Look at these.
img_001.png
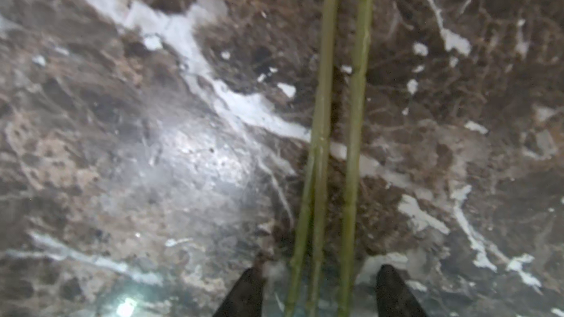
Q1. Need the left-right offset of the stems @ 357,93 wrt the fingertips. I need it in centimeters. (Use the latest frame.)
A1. right 1.1 cm

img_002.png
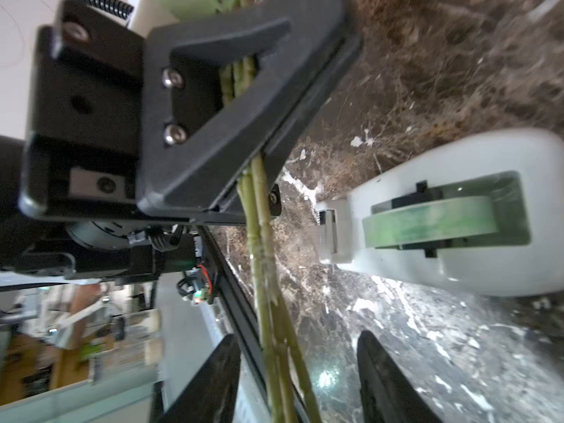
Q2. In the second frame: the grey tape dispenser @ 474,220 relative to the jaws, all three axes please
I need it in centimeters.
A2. right 5.7 cm, up 5.1 cm, forward 0.6 cm

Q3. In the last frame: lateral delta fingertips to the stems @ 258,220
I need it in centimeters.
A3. left 1.4 cm

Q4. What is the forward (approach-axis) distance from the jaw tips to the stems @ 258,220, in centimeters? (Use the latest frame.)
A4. approx. 0.8 cm

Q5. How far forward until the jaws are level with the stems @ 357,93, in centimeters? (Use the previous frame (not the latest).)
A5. approx. 1.8 cm

